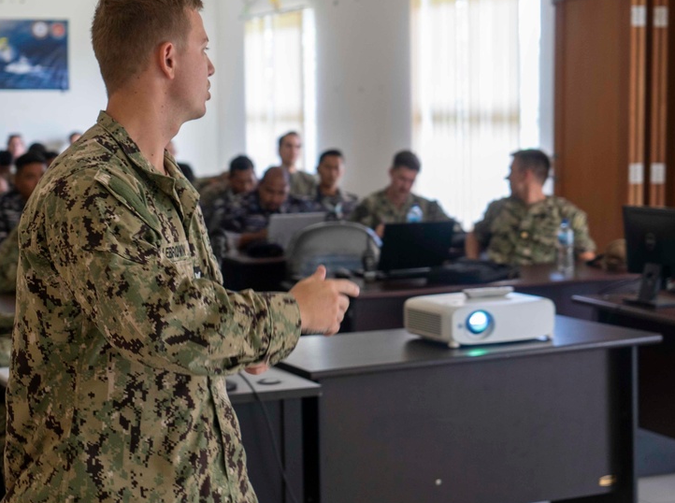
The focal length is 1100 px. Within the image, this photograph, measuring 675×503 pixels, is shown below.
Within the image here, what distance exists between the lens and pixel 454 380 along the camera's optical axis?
3.17 metres

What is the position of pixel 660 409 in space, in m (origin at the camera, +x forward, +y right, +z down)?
(4.06, 1.17, 0.58)

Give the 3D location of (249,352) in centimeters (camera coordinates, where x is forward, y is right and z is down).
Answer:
(146, -12, 13)

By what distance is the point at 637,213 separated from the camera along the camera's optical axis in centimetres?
407

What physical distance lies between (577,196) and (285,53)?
5855 millimetres

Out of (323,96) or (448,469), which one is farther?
(323,96)

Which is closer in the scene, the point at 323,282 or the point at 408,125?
the point at 323,282

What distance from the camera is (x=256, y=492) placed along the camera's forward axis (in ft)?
9.48

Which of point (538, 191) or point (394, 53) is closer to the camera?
point (538, 191)

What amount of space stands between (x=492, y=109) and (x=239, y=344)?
740 cm

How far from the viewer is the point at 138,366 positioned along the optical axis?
152cm

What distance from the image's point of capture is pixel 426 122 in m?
9.50

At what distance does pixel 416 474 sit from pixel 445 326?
42 cm

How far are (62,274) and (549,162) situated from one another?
4.54 m

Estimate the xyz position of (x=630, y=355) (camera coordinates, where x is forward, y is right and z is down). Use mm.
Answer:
(3383, 890, 316)

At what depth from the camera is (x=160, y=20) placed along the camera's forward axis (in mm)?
1538

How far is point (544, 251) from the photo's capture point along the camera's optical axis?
5.66 metres

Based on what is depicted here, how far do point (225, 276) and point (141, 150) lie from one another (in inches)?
187

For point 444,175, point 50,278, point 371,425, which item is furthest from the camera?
point 444,175

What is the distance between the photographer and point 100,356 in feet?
4.94

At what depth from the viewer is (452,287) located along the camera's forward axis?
4807mm

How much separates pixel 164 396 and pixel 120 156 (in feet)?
1.13

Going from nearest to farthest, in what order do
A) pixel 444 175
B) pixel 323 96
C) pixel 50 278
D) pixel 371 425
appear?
pixel 50 278 → pixel 371 425 → pixel 444 175 → pixel 323 96
